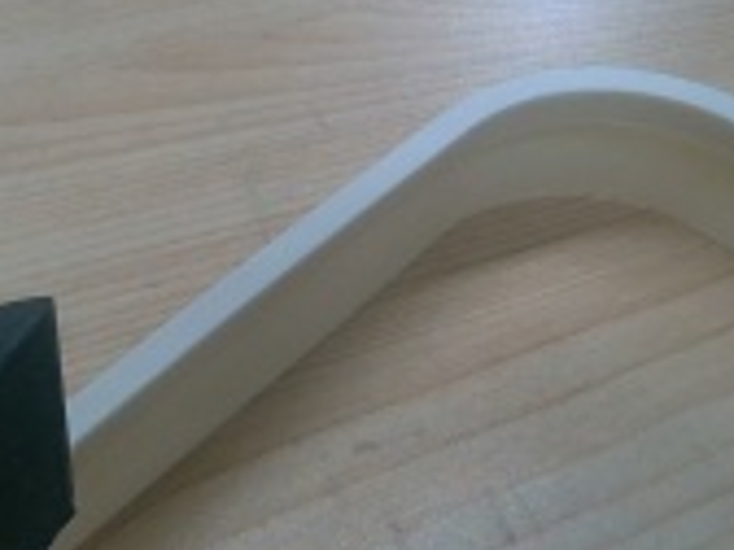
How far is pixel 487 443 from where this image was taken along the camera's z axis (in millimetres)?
160

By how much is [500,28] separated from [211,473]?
13.2cm

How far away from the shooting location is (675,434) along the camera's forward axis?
162mm

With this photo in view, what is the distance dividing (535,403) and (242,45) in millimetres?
113

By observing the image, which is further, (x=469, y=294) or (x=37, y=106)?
(x=37, y=106)

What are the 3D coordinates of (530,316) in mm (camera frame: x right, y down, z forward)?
(30, 8, 177)

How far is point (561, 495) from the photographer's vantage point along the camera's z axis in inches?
6.07

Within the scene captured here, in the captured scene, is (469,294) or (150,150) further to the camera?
(150,150)

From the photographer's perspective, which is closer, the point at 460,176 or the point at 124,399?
the point at 124,399

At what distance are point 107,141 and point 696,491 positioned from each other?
136 mm

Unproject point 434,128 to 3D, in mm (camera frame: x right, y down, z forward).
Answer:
(11, -24, 159)

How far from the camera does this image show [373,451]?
0.519 ft

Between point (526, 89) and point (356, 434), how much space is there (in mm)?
66

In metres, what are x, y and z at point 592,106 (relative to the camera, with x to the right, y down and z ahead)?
(0.040, -0.030, 0.170)

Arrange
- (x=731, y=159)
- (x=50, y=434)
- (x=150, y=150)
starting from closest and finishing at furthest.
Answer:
(x=50, y=434), (x=731, y=159), (x=150, y=150)

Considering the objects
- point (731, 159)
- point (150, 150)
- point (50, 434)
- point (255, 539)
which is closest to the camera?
point (50, 434)

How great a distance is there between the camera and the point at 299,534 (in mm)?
149

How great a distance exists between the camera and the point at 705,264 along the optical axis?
0.186 metres

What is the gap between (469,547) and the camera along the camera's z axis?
0.148 meters

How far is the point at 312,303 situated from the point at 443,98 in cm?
7.4

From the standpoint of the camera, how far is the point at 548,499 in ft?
0.504

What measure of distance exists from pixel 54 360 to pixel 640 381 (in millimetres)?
110

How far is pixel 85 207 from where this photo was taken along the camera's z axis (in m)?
0.192
